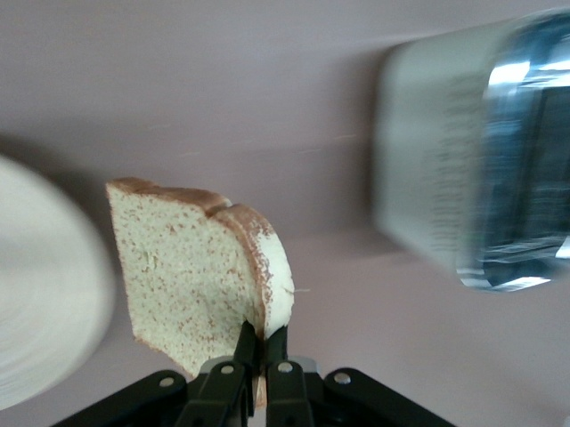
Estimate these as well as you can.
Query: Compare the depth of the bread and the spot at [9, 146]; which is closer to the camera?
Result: the bread
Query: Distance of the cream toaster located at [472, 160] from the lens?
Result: approx. 28.2 centimeters
